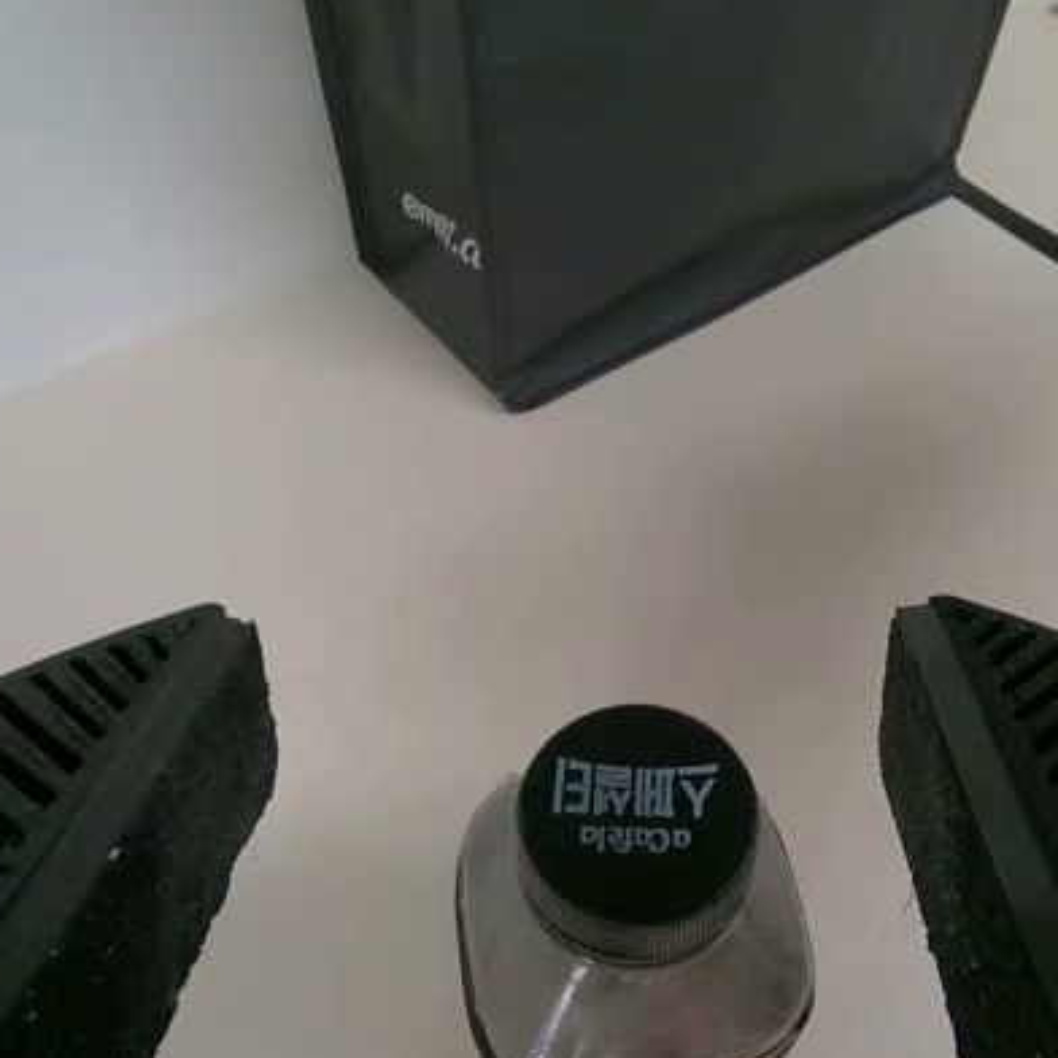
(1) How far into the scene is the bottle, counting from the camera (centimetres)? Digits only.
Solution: 16.9
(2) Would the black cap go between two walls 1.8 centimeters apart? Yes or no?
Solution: No
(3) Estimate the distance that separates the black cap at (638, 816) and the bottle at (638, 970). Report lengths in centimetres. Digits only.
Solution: 2.7
